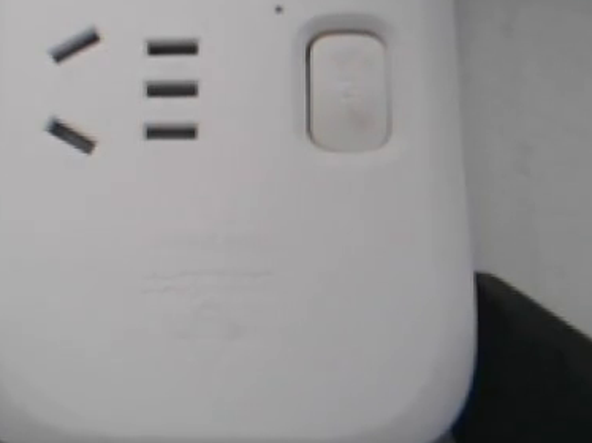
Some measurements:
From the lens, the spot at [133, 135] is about 108 millimeters away.
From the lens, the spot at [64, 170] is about 107 millimeters away.
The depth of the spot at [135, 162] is 107 millimeters.
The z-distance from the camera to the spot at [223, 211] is 106 millimeters.
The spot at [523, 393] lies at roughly 104 millimeters from the camera.
